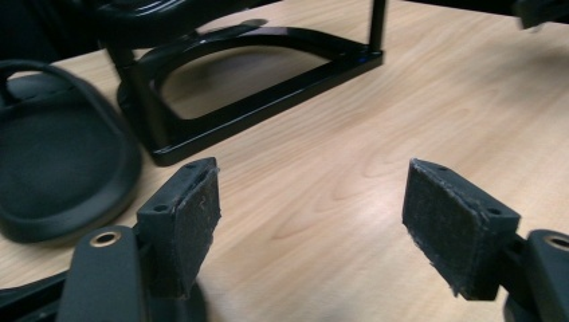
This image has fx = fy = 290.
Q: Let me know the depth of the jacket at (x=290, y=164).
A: I don't see the jacket anywhere in the frame.
